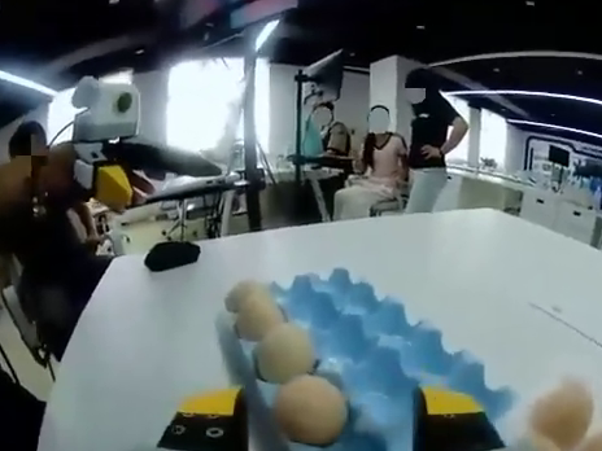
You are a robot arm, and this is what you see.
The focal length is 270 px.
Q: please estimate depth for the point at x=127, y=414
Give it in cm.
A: Roughly 14.5 cm.
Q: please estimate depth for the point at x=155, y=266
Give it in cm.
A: Roughly 40.2 cm.
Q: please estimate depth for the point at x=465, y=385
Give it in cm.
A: Roughly 14.2 cm.
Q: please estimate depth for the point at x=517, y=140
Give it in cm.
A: Roughly 497.5 cm.
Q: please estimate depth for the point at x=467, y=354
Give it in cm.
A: Roughly 16.1 cm.
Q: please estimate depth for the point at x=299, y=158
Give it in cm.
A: Roughly 179.5 cm.
